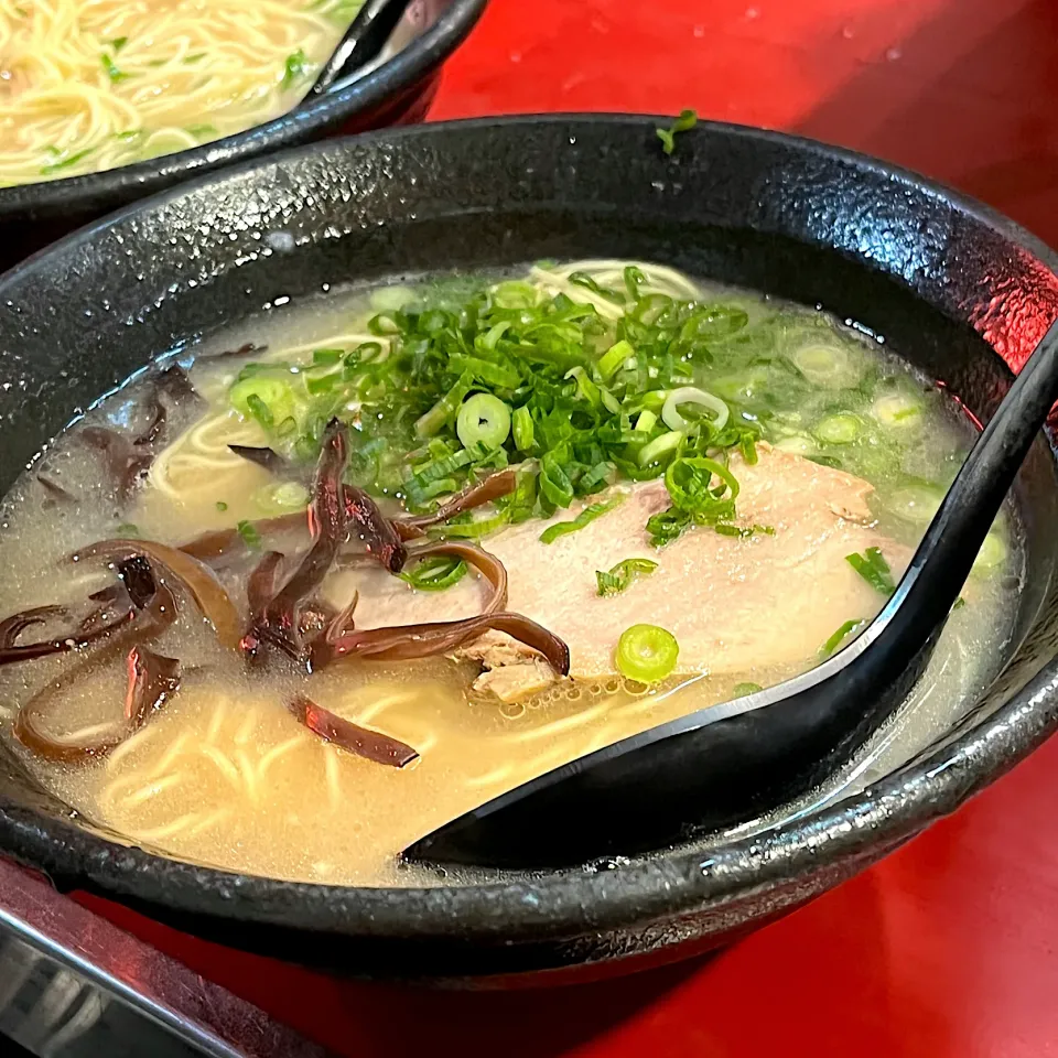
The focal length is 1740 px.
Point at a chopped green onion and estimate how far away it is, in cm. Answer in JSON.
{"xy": [580, 519], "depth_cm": 30.5}
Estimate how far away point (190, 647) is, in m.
0.290
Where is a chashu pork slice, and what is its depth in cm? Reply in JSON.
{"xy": [684, 585], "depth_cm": 29.4}
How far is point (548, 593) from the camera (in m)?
0.295
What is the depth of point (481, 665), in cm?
28.5
